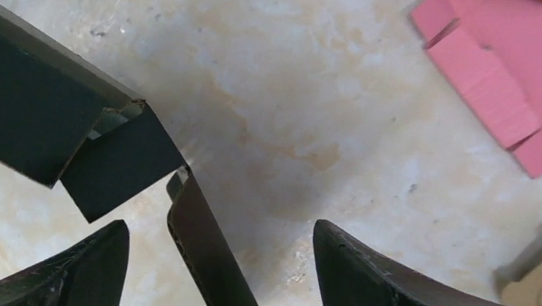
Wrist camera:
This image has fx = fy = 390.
Okay, the point at (13, 299) versus the point at (495, 120): which one's closer to the camera?
Answer: point at (13, 299)
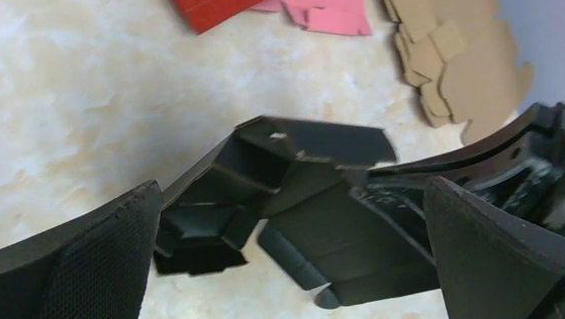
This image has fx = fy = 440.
Okay, the point at (105, 282) versus the point at (309, 112): which one's closer to the camera?
Answer: point at (105, 282)
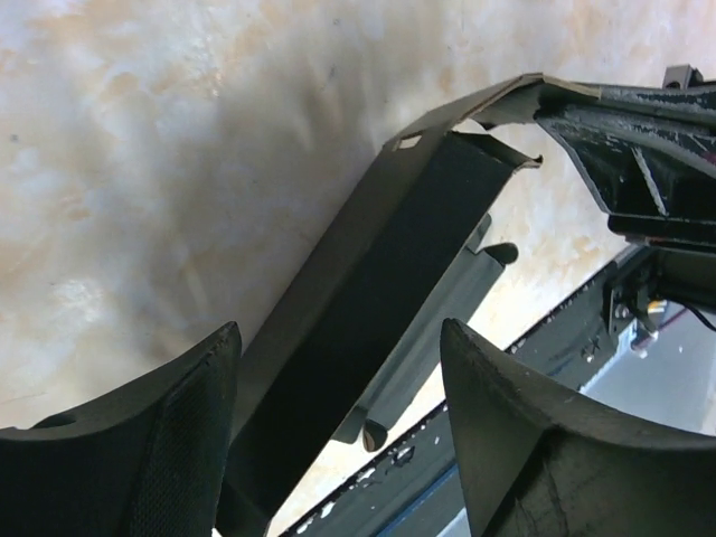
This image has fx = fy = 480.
Okay, the point at (84, 149) versus the point at (261, 62): which one's closer to the camera?
Answer: point at (84, 149)
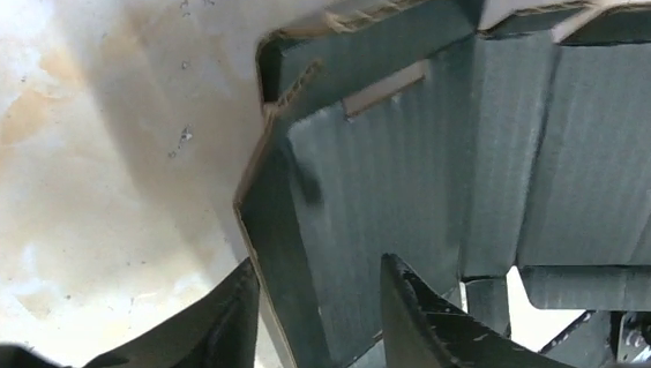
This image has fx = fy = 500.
Okay, the point at (52, 5) versus the point at (551, 178): which one's closer to the camera?
Answer: point at (52, 5)
